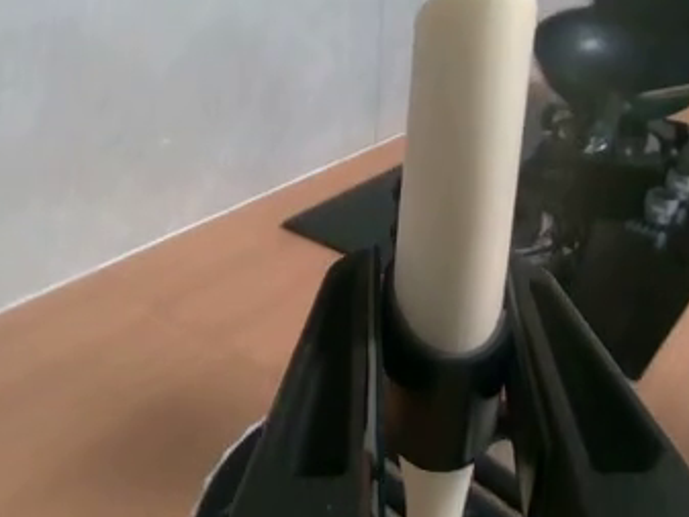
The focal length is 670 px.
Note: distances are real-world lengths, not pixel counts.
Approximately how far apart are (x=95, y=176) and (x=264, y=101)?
23.3 centimetres

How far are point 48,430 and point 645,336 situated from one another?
1.783ft

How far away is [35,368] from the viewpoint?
1.817 ft

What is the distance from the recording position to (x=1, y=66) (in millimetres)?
580

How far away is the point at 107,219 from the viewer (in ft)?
2.35

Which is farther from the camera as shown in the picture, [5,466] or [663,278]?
[663,278]

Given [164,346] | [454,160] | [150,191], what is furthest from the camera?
[150,191]

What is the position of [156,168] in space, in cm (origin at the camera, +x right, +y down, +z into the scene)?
(-20.1, -9.7, 74.3)

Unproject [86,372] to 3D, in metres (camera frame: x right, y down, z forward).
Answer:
(-0.209, 0.094, 0.552)

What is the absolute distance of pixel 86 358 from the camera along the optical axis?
57.0 centimetres

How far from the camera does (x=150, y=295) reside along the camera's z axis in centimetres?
66.5

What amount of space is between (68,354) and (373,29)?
587 millimetres

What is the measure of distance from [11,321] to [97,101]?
22.2 cm

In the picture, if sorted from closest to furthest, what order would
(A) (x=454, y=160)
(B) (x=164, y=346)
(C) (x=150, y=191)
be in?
1. (A) (x=454, y=160)
2. (B) (x=164, y=346)
3. (C) (x=150, y=191)

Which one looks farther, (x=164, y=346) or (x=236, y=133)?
(x=236, y=133)

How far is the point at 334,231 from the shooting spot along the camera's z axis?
2.619ft

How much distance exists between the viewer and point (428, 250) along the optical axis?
0.09m

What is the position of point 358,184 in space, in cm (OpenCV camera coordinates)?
(2.3, -9.9, 90.3)

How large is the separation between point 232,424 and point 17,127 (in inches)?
12.94

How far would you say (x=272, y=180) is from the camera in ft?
2.92

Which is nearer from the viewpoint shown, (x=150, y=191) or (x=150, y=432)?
(x=150, y=432)

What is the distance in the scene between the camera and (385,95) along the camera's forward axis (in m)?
0.99

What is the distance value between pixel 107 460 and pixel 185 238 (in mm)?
349
